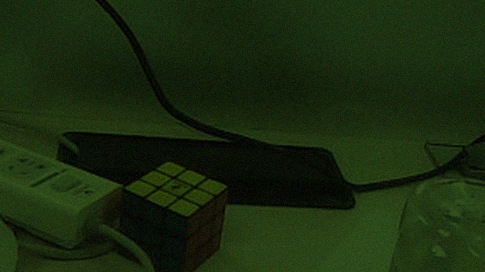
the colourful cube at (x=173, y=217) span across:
0.073 m
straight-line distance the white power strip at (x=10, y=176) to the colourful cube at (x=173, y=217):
0.130 m
